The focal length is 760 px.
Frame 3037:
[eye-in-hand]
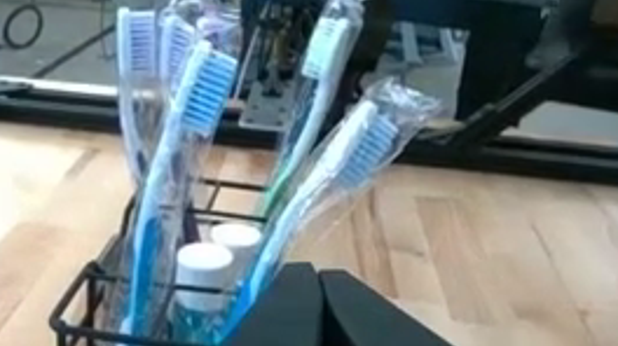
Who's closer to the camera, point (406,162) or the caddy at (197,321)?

The caddy at (197,321) is in front.

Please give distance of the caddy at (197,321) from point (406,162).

Approximately 46.3 centimetres.

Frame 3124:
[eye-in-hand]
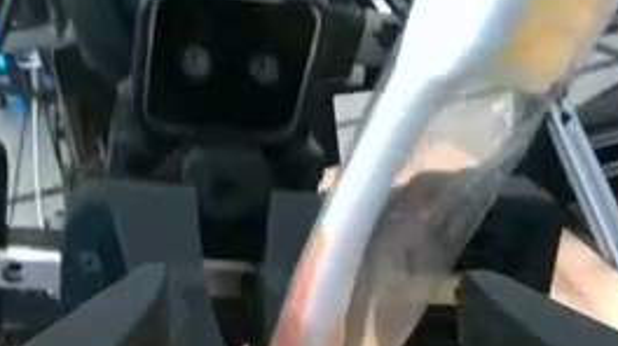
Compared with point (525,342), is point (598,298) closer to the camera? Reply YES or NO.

NO

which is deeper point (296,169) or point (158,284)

I think point (296,169).

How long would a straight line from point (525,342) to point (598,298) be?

Somewhere around 56.9 centimetres.

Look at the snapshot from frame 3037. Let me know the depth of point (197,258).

I'd say 27.9 centimetres.

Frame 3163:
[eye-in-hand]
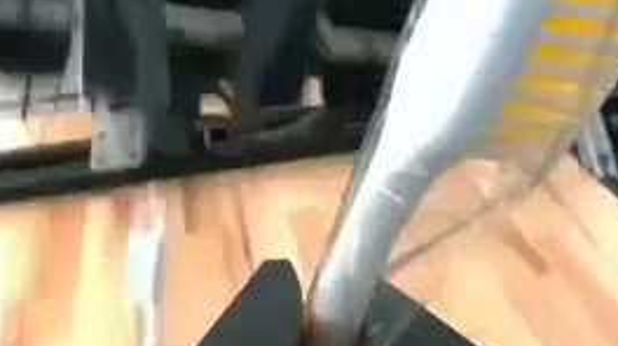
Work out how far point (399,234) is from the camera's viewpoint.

The camera is 9.0 centimetres from point (399,234).

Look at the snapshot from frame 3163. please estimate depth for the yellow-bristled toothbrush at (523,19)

Depth: 8.5 centimetres.

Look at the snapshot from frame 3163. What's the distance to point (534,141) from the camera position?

That's 9.2 centimetres.

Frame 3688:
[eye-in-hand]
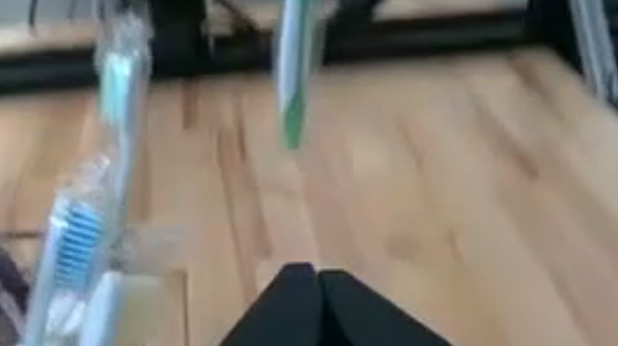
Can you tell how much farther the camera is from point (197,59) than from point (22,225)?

About 18.4 centimetres.

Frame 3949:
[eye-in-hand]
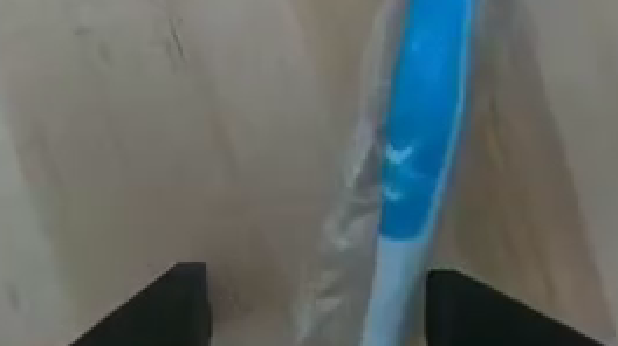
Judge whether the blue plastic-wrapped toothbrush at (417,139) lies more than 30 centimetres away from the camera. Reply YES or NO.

NO

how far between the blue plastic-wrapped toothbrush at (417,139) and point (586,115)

Roughly 2.7 centimetres in a straight line.

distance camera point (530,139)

Estimated at 11.5 centimetres.

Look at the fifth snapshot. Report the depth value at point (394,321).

I'd estimate 11.2 centimetres.

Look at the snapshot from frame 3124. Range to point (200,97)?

It's about 21.6 centimetres away.

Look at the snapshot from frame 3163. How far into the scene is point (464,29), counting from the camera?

Close to 8.6 centimetres.

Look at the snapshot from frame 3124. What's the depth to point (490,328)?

Its depth is about 9.7 centimetres.

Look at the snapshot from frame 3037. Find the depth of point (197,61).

I'd say 24.6 centimetres.

